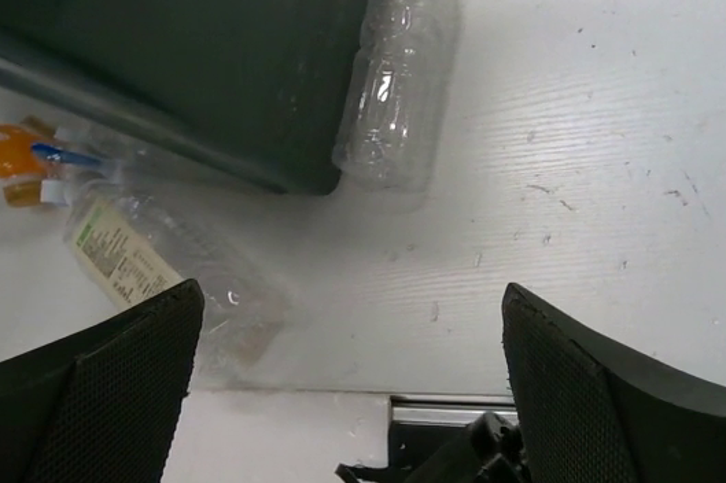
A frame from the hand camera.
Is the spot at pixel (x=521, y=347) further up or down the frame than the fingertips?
In the frame, the spot at pixel (x=521, y=347) appears further down.
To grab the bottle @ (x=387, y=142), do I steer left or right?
The bottle @ (x=387, y=142)? right.
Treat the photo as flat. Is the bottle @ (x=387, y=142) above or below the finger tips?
The bottle @ (x=387, y=142) appears above the finger tips in the photo.
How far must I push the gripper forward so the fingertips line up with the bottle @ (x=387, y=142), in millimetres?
I'd say 204 mm.
